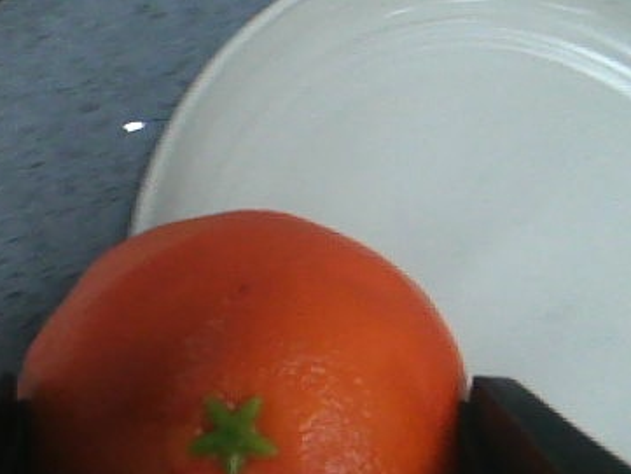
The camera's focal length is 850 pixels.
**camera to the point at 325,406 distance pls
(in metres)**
0.101

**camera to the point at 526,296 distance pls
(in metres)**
0.247

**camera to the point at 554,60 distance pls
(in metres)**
0.266

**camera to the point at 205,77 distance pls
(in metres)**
0.222

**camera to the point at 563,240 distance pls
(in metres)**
0.254

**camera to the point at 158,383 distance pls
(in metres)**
0.101

